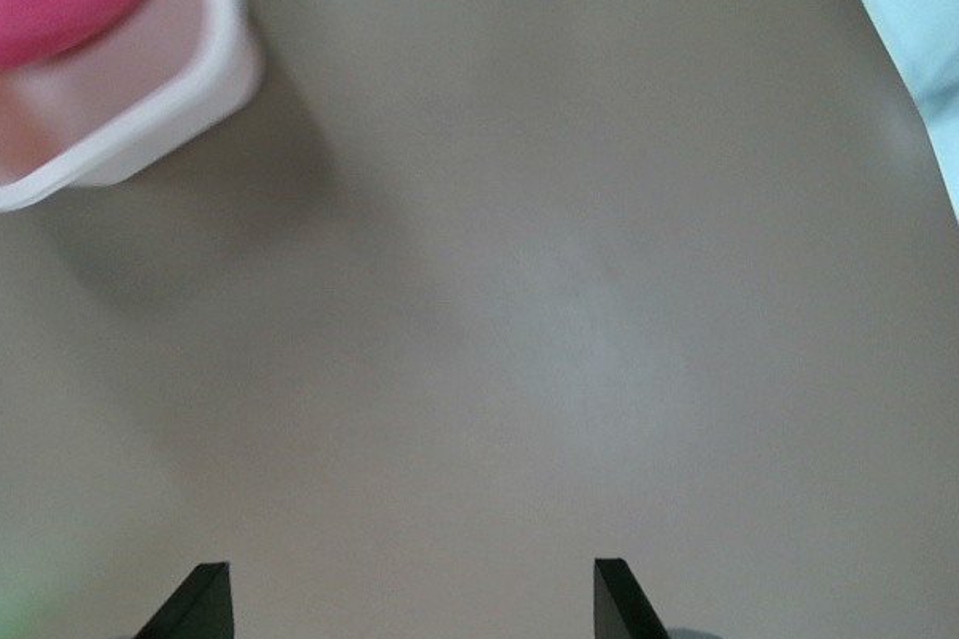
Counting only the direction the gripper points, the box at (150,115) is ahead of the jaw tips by 23 cm.
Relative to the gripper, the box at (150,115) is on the left.
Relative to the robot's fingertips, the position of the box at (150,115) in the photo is higher.
